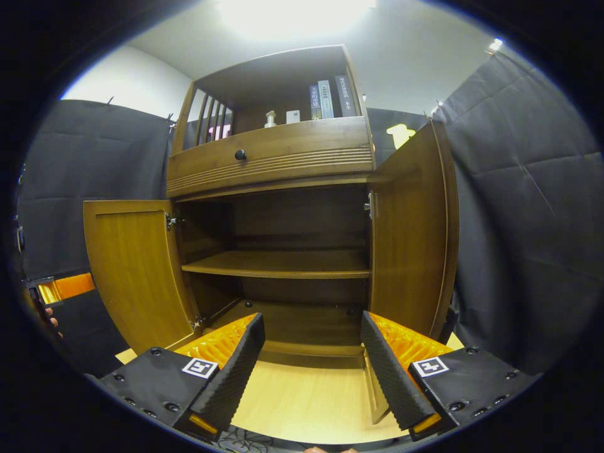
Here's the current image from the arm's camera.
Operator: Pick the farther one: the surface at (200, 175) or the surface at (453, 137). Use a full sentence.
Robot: Ranking the surface at (200, 175) and the surface at (453, 137) by depth, the farther comes out as the surface at (453, 137).
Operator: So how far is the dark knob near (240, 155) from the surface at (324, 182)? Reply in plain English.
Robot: Straight-line distance, the dark knob near (240, 155) to the surface at (324, 182): 20.5 centimeters.
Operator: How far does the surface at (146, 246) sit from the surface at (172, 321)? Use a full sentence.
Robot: Taking depth into account, the surface at (172, 321) and the surface at (146, 246) are 26.5 centimeters apart.
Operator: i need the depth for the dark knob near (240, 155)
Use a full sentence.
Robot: The dark knob near (240, 155) lies at roughly 42.2 centimeters from the camera.
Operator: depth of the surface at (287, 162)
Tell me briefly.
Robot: The surface at (287, 162) sits 41.8 centimeters from the camera.
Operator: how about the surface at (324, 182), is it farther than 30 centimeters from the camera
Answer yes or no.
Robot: yes
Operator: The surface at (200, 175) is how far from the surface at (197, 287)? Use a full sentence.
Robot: The segment joining the surface at (197, 287) and the surface at (200, 175) has a length of 41.2 centimeters.
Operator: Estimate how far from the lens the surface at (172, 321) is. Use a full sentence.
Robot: The distance between the lens and the surface at (172, 321) is 45.5 centimeters.
